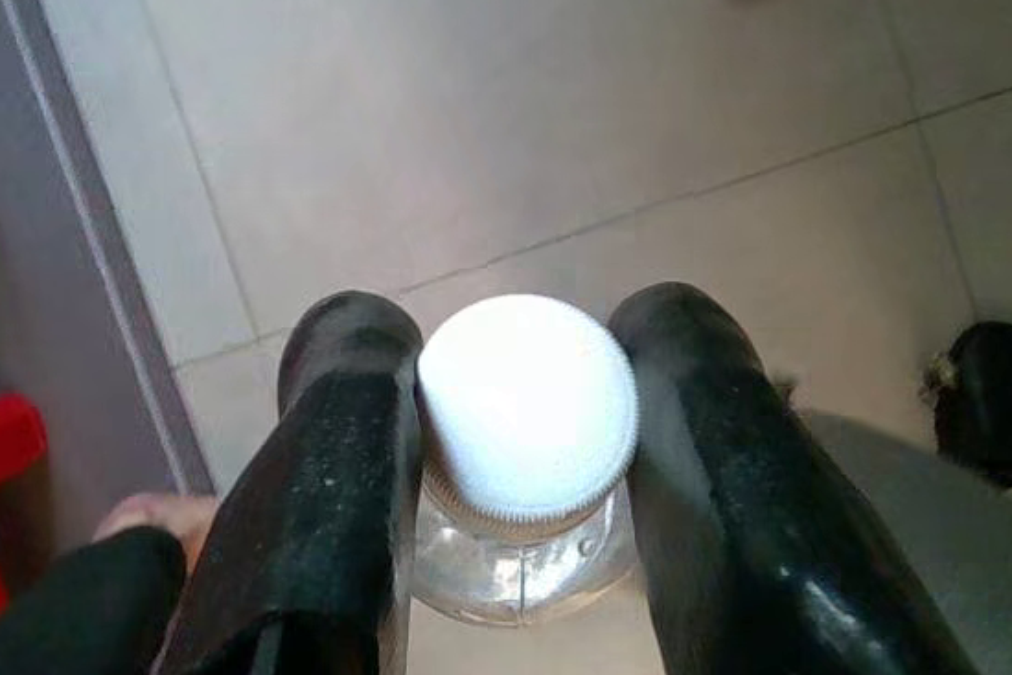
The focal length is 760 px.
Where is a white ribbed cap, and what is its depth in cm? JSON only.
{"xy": [529, 411], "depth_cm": 8.1}
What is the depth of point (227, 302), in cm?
69.0
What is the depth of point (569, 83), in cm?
64.9
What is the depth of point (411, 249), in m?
0.672
